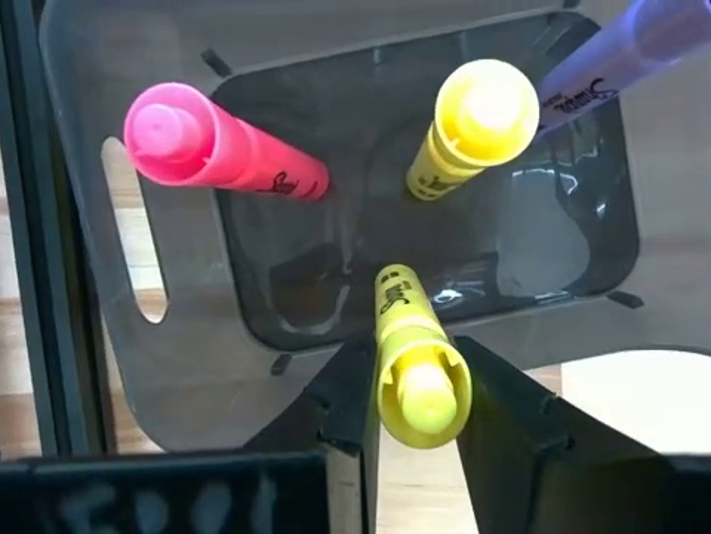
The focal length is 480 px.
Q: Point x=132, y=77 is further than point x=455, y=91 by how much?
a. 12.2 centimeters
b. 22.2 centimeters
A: a. 12.2 centimeters
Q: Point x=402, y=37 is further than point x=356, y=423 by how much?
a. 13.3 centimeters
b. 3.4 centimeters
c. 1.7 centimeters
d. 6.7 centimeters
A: a. 13.3 centimeters
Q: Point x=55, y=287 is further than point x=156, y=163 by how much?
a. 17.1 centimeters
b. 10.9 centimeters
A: b. 10.9 centimeters
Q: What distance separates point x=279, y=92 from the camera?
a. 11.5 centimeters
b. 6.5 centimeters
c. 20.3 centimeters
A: c. 20.3 centimeters
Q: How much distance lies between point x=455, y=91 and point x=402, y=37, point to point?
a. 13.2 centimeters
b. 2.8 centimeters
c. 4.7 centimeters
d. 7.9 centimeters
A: a. 13.2 centimeters
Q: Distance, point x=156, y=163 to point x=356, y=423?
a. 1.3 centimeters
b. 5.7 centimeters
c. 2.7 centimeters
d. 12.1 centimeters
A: b. 5.7 centimeters
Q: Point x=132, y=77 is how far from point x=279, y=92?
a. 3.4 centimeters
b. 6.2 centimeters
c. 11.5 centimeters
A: b. 6.2 centimeters
